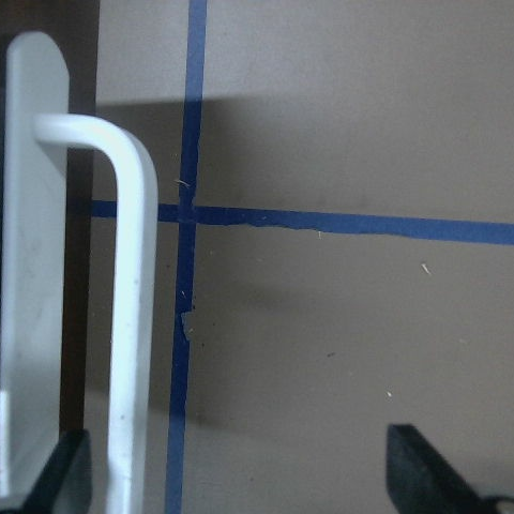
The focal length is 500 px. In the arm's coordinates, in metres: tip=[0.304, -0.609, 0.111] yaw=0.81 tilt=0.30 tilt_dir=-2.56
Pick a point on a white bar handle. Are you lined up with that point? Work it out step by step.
White bar handle: pixel (127, 321)
Going straight down, the gripper lands at: (282, 360)
Error right in the picture ~ -0.020 m
Error up in the picture ~ 0.043 m
Picture right, in the arm's axes = (cos(yaw), sin(yaw)) = (cos(0.81), sin(0.81)) = (0.689, 0.724)
Picture up, in the arm's axes = (-sin(yaw), cos(yaw)) = (-0.724, 0.689)
Move = error right * picture right + error up * picture up = -0.020 * (0.689, 0.724) + 0.043 * (-0.724, 0.689) = (-0.045, 0.015) m
Target = tip + move = (0.304, -0.609) + (-0.045, 0.015) = (0.259, -0.594) m
Distance to move = sqrt((-0.045)**2 + 0.015**2) = 0.047 m
Lined up (within 0.02 m)? 0.047 >= 0.02, so no
